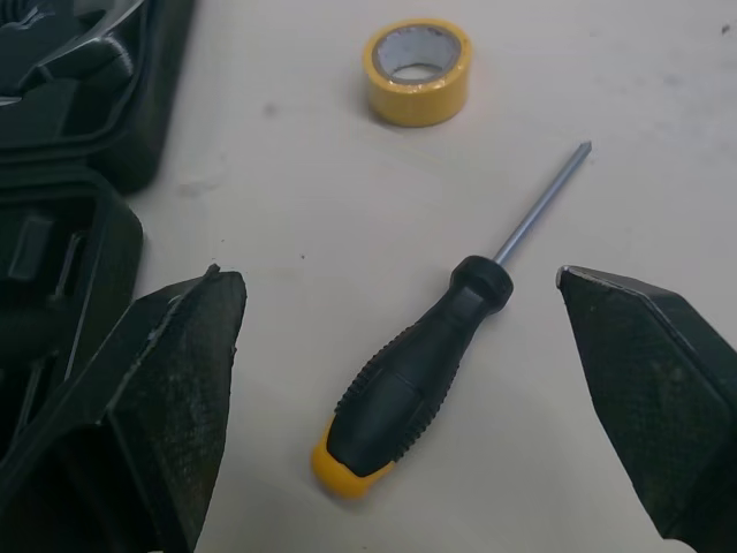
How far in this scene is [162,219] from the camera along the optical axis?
0.19 metres

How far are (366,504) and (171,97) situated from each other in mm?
200

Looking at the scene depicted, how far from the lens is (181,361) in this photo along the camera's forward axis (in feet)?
0.21

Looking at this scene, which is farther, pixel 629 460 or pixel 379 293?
pixel 379 293

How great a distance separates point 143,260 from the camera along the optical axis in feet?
0.58

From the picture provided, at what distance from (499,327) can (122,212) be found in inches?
5.64

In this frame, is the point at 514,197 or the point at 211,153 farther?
the point at 211,153

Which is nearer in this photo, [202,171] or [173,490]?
[173,490]

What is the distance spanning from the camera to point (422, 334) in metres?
0.13

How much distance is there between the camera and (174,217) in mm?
187

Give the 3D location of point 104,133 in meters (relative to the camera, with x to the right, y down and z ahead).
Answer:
(-0.108, -0.059, 0.181)

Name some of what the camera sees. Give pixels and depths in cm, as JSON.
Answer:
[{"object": "screwdriver", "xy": [402, 375], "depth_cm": 12.7}]

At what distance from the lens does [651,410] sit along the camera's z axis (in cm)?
6.7

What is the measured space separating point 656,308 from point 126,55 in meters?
0.24

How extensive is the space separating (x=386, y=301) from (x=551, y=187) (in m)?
0.08

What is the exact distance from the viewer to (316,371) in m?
0.14

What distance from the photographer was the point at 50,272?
167mm

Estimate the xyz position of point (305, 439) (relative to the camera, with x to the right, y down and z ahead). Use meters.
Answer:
(-0.019, 0.047, 0.134)
